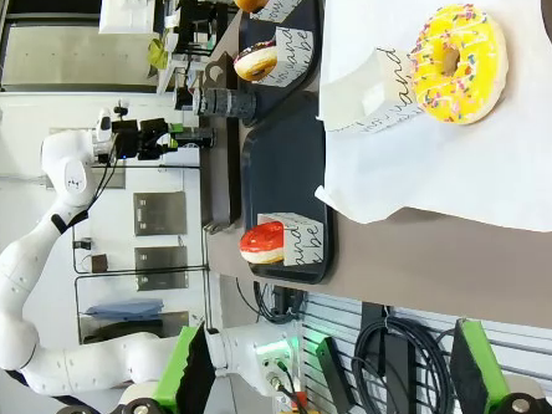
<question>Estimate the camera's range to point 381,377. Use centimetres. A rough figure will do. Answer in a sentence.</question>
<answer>Seen from the camera, point 381,377 lies at a depth of 69cm.</answer>
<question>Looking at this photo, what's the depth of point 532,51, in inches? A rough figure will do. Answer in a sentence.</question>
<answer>In this image, the depth of point 532,51 is roughly 10in.</answer>
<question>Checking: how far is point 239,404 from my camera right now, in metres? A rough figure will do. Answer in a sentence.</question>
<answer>The range from the camera to point 239,404 is 3.62m.</answer>
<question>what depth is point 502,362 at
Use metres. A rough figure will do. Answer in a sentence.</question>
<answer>The distance between the lens and point 502,362 is 0.46m.</answer>
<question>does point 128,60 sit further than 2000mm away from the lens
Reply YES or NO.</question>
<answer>YES</answer>
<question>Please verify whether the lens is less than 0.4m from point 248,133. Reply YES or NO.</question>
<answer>NO</answer>
